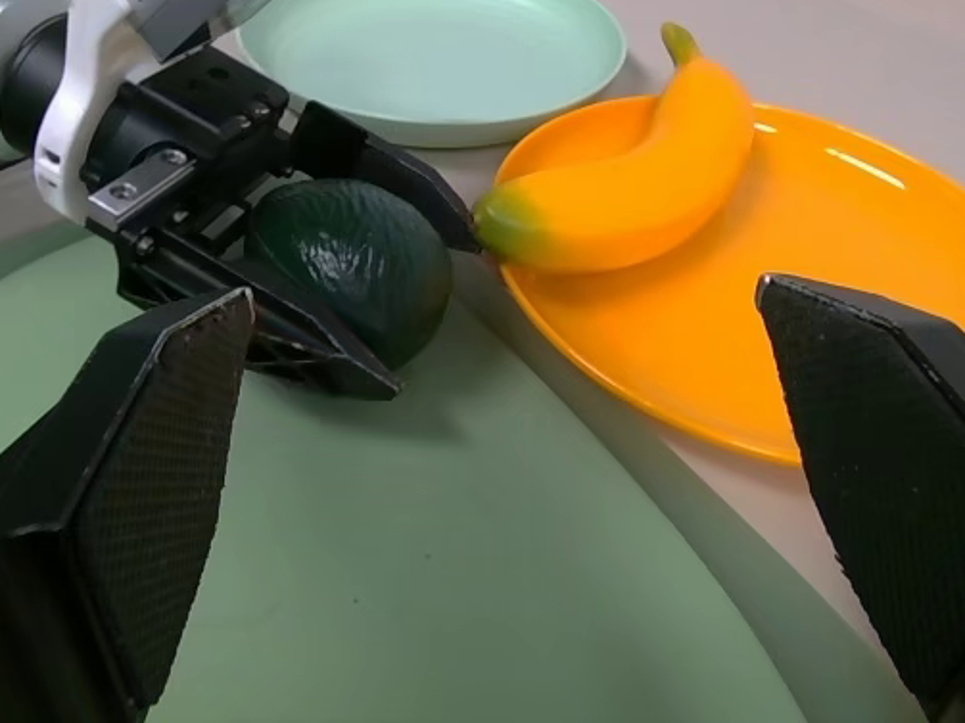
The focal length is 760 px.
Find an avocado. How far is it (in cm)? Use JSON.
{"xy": [342, 238], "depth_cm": 20.1}
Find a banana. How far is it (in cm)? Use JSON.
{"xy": [599, 215], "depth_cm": 24.0}
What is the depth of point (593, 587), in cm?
18.5
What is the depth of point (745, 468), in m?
0.211
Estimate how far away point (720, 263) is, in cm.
27.3
